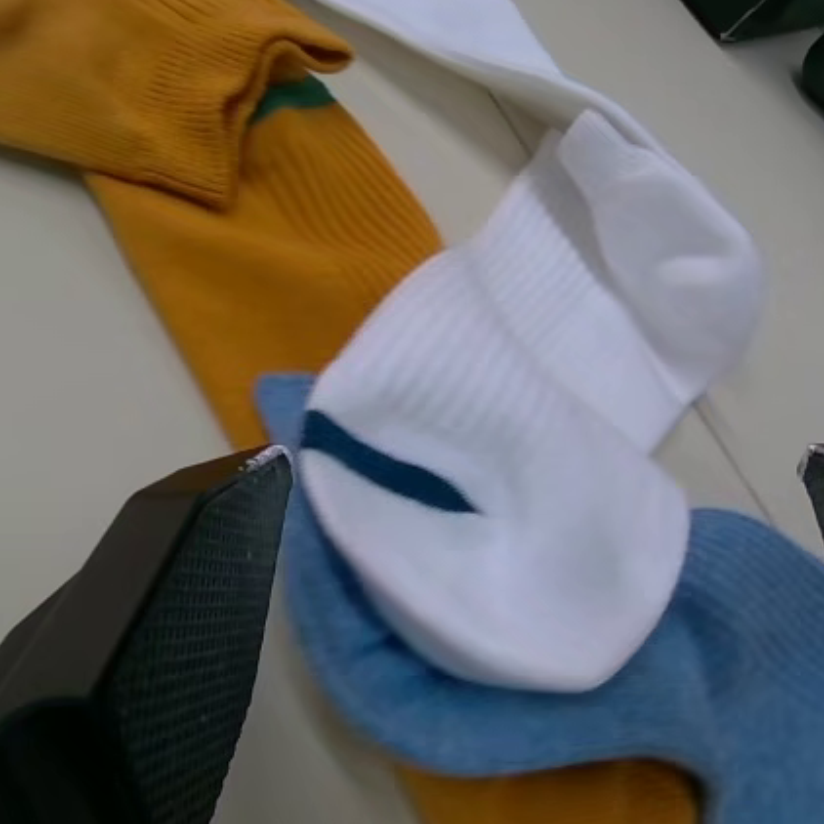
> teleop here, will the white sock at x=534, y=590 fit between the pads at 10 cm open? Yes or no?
Yes
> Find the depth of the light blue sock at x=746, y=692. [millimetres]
163
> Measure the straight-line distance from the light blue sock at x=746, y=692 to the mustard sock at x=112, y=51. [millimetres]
193
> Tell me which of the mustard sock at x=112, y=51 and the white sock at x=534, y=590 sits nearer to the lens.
white sock
